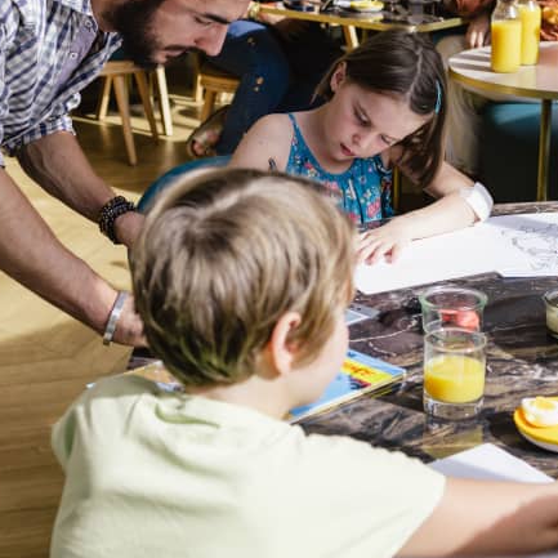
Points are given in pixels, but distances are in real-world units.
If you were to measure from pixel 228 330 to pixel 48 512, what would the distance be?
174 centimetres

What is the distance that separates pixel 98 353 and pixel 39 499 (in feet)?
2.54

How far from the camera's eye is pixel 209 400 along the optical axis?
106 centimetres

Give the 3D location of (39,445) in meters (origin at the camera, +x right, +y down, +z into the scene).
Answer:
(-0.58, 0.40, 2.93)

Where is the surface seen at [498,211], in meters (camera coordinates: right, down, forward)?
(0.42, -0.13, 2.20)

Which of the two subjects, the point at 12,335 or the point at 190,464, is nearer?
the point at 190,464

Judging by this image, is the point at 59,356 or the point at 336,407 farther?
the point at 59,356

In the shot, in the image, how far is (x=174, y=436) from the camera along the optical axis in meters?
1.02

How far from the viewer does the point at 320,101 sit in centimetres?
384

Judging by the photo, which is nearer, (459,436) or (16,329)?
(459,436)

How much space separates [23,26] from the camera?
5.35 feet

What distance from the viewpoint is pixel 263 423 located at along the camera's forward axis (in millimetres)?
1032

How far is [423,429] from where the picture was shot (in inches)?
53.8

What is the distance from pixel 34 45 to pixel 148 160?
3.87m

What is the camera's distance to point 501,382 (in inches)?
58.3

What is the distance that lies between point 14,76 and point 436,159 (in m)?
0.98

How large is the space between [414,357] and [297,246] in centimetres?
58

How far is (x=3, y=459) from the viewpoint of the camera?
287cm

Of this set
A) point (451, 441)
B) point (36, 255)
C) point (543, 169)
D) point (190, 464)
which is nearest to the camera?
point (190, 464)

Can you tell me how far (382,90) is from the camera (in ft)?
7.24

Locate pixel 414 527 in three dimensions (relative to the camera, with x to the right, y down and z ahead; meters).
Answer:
(0.12, 0.22, 1.06)

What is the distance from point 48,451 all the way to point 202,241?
1998 millimetres

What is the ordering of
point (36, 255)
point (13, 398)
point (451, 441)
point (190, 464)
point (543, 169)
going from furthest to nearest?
1. point (543, 169)
2. point (13, 398)
3. point (36, 255)
4. point (451, 441)
5. point (190, 464)
